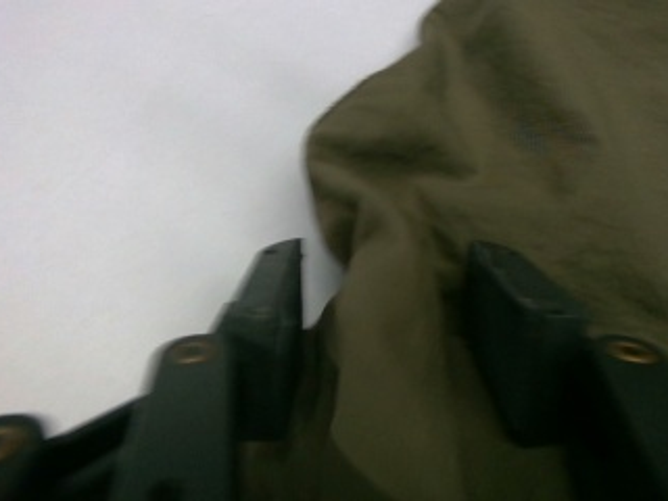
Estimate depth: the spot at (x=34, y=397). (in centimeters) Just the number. 12.0
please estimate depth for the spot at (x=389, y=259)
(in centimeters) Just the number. 9.4
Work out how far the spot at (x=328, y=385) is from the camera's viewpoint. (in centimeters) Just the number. 9.4
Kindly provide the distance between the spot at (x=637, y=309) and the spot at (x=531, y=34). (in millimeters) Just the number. 80
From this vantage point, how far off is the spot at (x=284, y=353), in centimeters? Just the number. 7.7
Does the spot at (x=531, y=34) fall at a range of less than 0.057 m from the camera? No.
